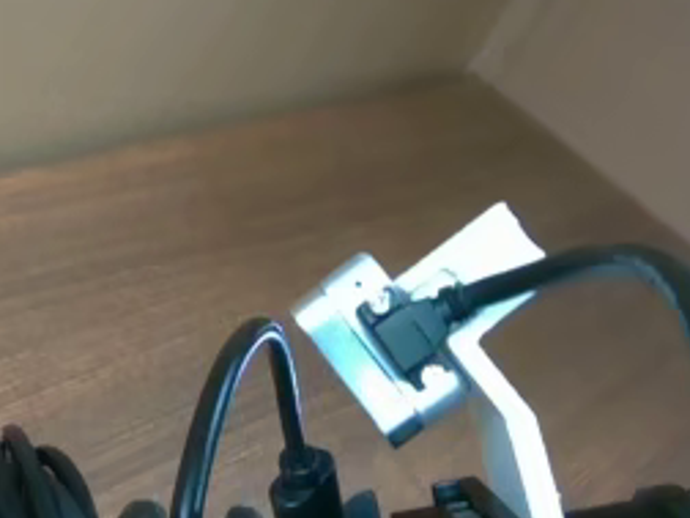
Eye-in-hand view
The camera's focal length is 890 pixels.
the spot at (99, 37) distance from viewpoint: 22 inches
the spot at (636, 91) range from camera: 35 inches
camera distance difference the spot at (6, 253) vs the spot at (436, 374): 12 inches
shallower of the spot at (628, 450) and the spot at (516, 111): the spot at (628, 450)
range to the spot at (381, 385): 8 inches
